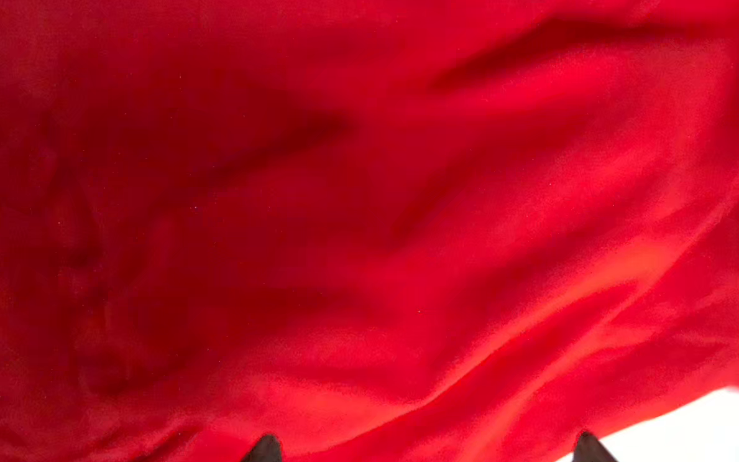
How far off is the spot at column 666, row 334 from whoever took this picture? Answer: 0.211 meters, roughly.
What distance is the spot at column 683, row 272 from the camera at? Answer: It's 0.209 meters away.
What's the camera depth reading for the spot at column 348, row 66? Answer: I'd say 0.172 meters.
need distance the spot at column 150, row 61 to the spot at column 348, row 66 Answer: Roughly 0.072 meters.
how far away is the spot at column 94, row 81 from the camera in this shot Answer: Around 0.160 meters.
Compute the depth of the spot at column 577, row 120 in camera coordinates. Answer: Somewhere near 0.181 meters.
